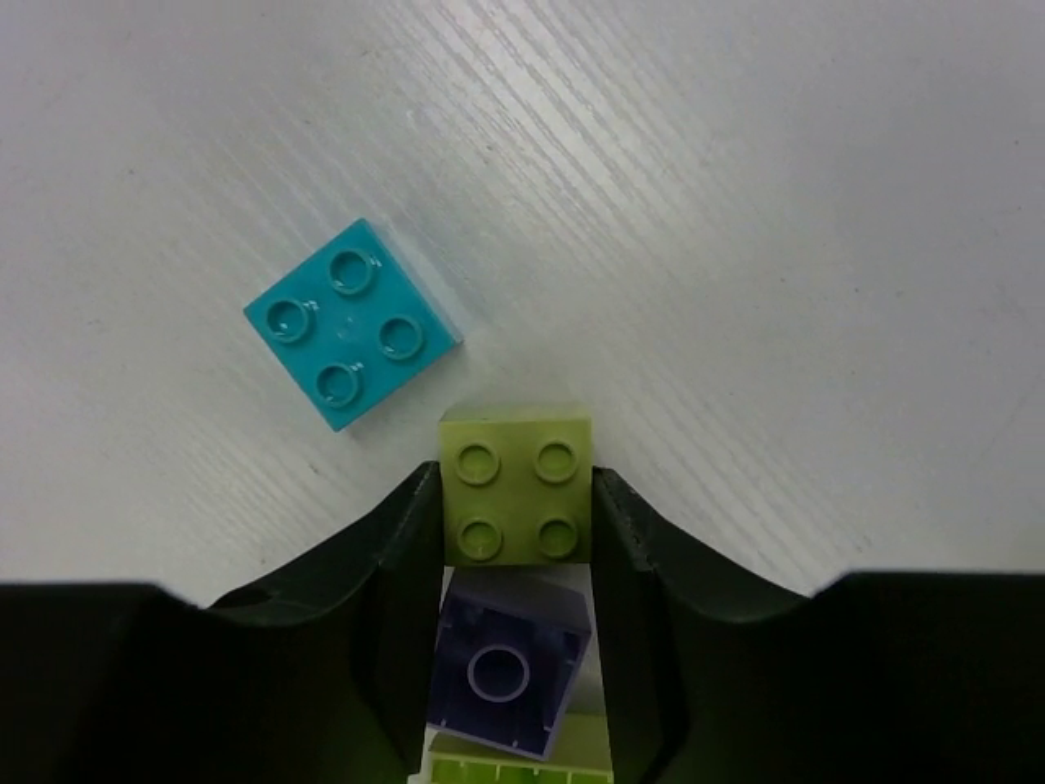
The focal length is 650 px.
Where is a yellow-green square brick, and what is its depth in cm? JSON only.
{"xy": [513, 461], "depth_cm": 13.2}
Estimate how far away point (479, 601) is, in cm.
13.5
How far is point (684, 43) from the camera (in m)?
0.137
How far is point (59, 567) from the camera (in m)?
0.154
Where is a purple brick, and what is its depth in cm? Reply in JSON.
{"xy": [513, 629], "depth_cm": 13.6}
